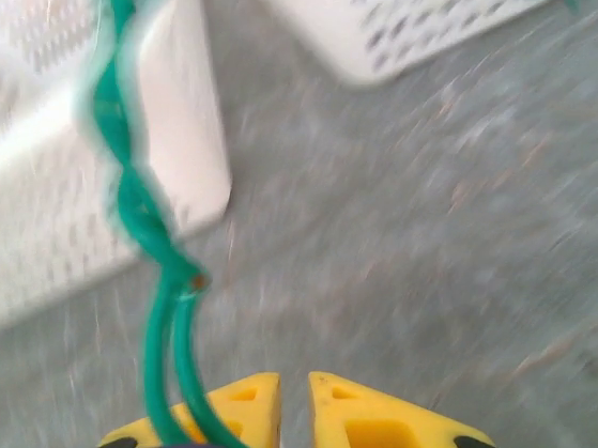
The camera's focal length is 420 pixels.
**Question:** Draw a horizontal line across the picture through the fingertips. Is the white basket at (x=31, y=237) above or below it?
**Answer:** In the picture, the white basket at (x=31, y=237) is above the fingertips.

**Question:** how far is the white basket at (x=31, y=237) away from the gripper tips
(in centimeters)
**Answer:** I estimate 14 cm.

